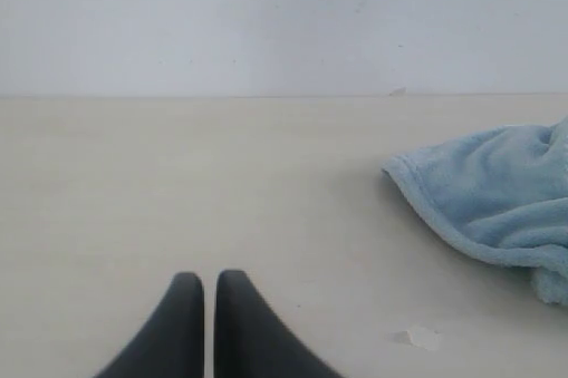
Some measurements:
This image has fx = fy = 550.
The remaining forward travel before the fingers are even with the white fleck seen at (421,337) is 20.1 centimetres.
The lateral move that lines the hand up with the white fleck seen at (421,337) is 13.6 centimetres to the right.
